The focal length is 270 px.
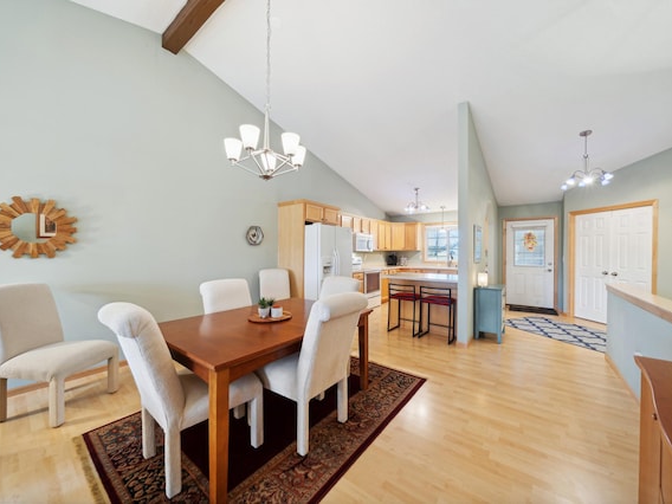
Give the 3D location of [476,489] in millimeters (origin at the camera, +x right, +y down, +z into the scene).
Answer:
(745, 1255, 1442)

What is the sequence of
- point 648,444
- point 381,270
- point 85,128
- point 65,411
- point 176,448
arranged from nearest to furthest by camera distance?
point 648,444 < point 176,448 < point 65,411 < point 85,128 < point 381,270

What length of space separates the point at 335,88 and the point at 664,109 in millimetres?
3749

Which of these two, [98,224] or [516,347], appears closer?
[98,224]

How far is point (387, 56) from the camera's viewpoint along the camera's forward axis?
2965mm

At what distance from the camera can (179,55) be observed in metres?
3.40

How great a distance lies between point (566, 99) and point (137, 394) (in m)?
5.31

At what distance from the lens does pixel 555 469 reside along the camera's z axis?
1.57 meters

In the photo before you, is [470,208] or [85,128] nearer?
[85,128]

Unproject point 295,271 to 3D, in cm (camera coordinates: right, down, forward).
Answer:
(-64, 31, 439)

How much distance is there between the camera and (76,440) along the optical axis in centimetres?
185

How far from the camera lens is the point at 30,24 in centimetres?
249

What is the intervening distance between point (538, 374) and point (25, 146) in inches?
208

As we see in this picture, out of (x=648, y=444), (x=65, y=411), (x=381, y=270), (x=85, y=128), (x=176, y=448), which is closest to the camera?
(x=648, y=444)

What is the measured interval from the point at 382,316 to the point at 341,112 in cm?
354

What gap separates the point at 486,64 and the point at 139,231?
4.14 meters

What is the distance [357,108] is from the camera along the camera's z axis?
12.5ft

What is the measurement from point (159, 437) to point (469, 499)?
1933 mm

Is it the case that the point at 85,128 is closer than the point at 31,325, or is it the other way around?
the point at 31,325

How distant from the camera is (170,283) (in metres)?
3.31

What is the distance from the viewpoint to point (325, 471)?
1566 mm

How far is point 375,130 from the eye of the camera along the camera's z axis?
13.8 ft

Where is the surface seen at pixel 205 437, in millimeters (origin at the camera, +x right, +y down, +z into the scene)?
(-892, 1266, 1891)
